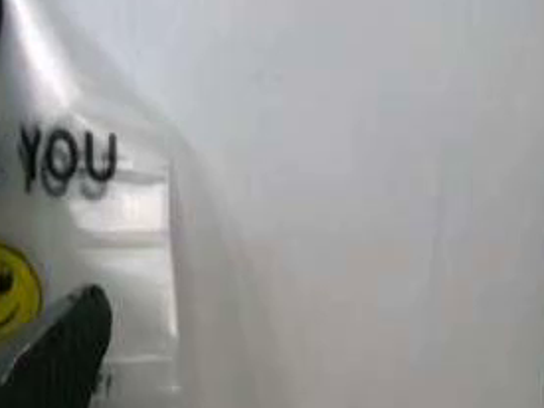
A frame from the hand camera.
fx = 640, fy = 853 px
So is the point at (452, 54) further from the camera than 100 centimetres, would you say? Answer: No
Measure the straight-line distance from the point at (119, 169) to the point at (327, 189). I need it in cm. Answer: 18.0 centimetres
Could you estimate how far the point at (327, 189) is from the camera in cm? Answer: 58.1 centimetres
